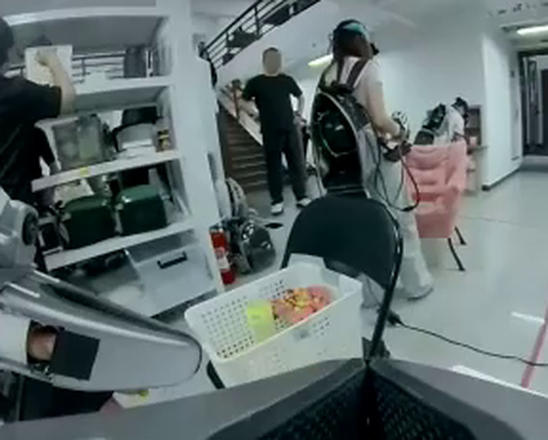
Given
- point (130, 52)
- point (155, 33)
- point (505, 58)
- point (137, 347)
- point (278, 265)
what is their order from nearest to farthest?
point (137, 347)
point (130, 52)
point (155, 33)
point (278, 265)
point (505, 58)

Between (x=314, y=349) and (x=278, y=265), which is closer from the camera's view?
(x=314, y=349)

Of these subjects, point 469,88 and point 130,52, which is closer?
point 130,52

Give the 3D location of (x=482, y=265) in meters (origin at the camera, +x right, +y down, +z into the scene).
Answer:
(1.393, 0.330, 1.604)

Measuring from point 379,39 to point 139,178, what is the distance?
4333 mm

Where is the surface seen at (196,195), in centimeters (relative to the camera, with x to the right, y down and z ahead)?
(-56.7, -17.8, 218.7)

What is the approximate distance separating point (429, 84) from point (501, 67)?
138.5cm

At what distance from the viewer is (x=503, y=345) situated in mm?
934

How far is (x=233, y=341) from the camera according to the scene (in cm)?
73.4

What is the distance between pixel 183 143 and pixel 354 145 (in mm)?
1353

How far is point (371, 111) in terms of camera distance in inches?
47.28

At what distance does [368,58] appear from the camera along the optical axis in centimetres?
121.7

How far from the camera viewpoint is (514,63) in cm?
374.4

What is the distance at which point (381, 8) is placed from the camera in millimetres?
3045

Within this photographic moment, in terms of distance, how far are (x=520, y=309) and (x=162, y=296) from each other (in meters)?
2.021

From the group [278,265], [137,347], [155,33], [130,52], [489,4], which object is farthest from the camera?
[489,4]

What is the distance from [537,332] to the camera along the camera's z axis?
0.906m

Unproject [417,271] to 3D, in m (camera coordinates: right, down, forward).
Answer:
(0.788, 0.299, 1.460)

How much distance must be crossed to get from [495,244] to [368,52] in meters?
1.780

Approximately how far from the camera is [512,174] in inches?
159.00

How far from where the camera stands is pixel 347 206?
75.6 centimetres

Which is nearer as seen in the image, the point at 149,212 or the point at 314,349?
the point at 314,349

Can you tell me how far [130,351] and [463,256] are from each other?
7.339 feet
